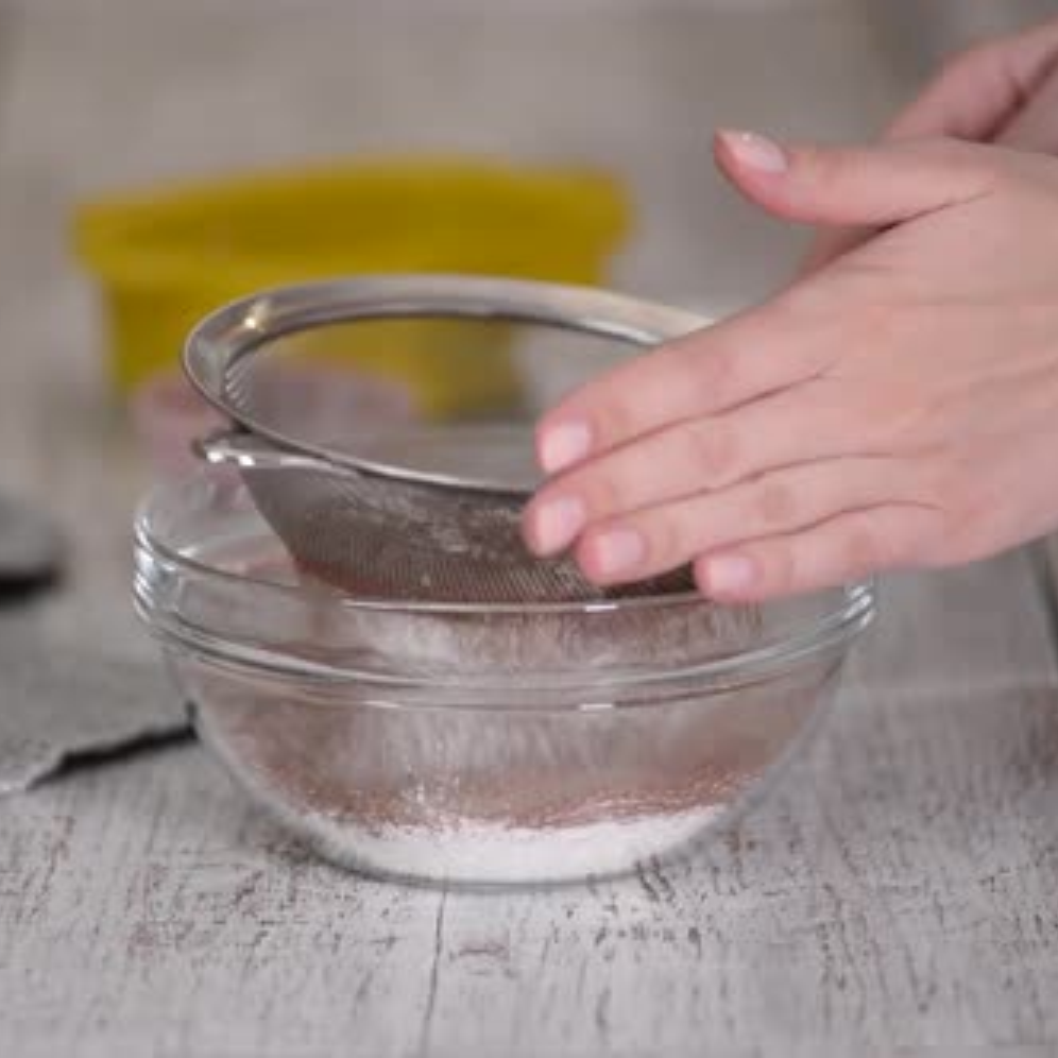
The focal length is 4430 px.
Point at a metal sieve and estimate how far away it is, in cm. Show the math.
Location: (422, 434)
Edges: (199, 390), (696, 326)
Apparent size = sqrt((696 - 199)^2 + (390 - 326)^2) = 501 px
Physical size: about 12.3 cm
Distance = focal length * physical size / apparent size = 4430 * 12.3 / 501 = 108.8 cm
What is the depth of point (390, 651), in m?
0.996
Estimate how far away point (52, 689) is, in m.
1.134
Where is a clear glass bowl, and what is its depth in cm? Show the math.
Location: (473, 705)
Edges: (167, 661), (791, 750)
Apparent size = sqrt((791 - 167)^2 + (750 - 661)^2) = 630 px
Physical size: about 14.3 cm
Distance = focal length * physical size / apparent size = 4430 * 14.3 / 630 = 100.6 cm
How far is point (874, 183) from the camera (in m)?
0.953
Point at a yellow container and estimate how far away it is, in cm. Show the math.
Location: (342, 240)
Edges: (87, 266), (623, 234)
Apparent size = sqrt((623 - 87)^2 + (266 - 234)^2) = 537 px
Physical size: about 17.6 cm
Distance = focal length * physical size / apparent size = 4430 * 17.6 / 537 = 145.2 cm
